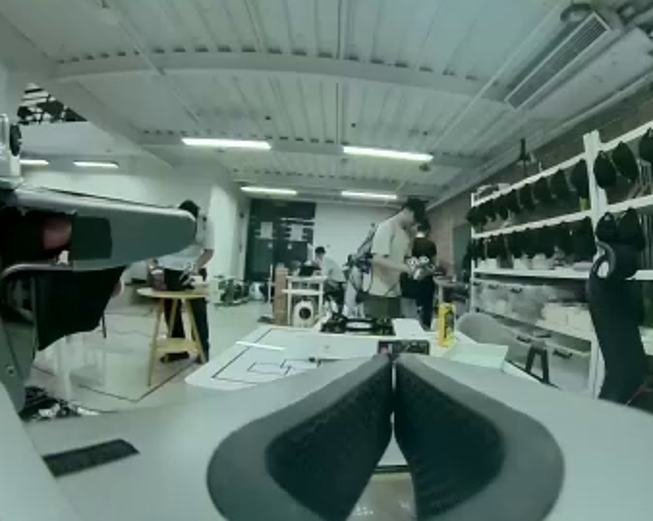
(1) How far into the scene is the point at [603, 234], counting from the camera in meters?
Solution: I'd estimate 1.32 metres.
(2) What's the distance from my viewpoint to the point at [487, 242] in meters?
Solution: Close to 3.06 metres.
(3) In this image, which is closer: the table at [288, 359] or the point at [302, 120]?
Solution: The table at [288, 359] is closest.
